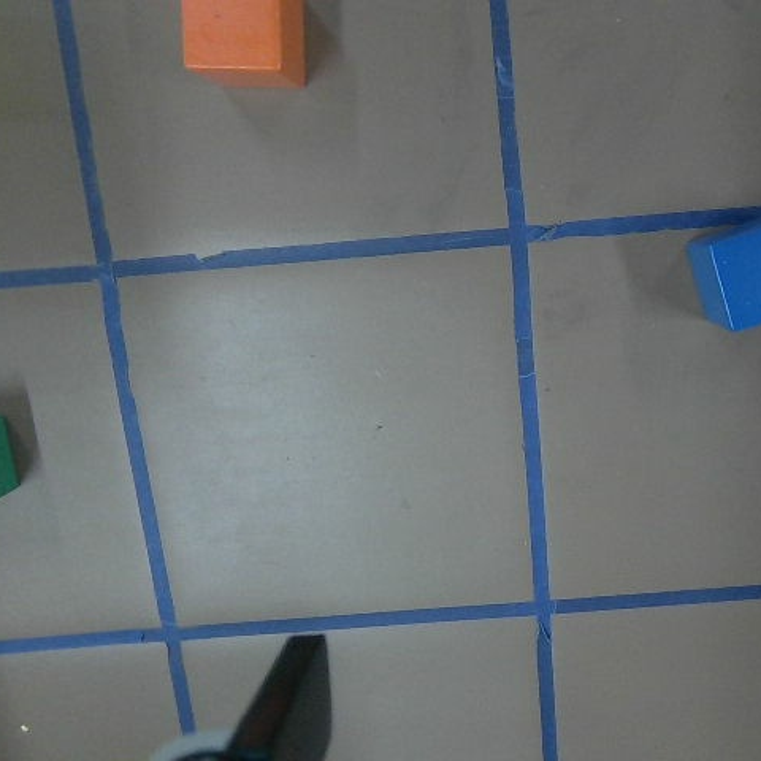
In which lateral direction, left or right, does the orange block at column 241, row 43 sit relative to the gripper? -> The answer is left.
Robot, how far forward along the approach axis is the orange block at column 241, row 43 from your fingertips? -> Approx. 22.2 centimetres.
